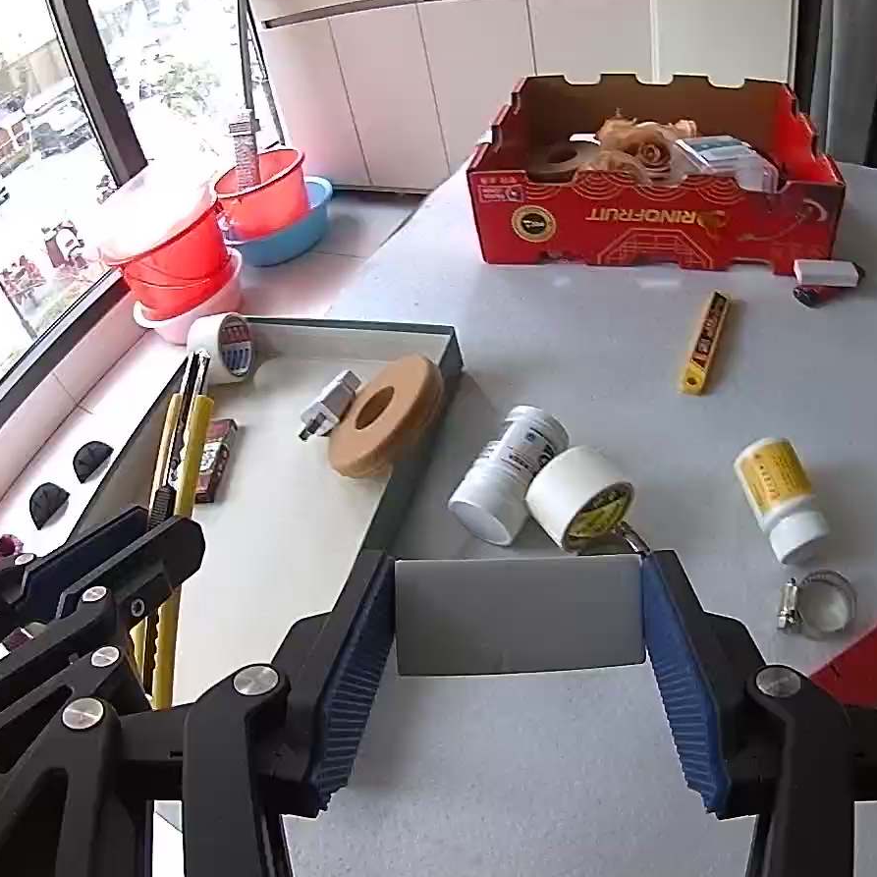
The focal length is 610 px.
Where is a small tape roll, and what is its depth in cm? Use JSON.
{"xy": [580, 498], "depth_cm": 28.1}
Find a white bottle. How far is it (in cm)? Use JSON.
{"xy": [488, 502], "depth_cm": 29.8}
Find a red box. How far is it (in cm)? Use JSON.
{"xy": [602, 218], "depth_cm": 44.5}
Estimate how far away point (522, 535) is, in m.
0.323
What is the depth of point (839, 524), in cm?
29.9
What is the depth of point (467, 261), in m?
0.507
